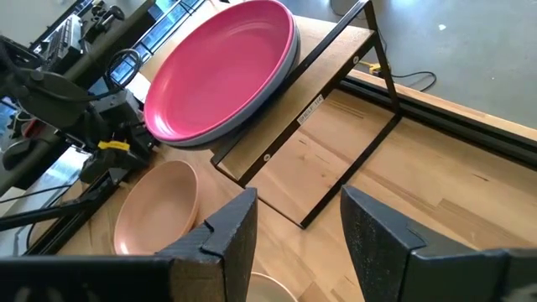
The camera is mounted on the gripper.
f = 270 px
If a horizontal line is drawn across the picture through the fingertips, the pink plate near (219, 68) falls above it.
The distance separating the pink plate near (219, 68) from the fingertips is 0.266 metres.
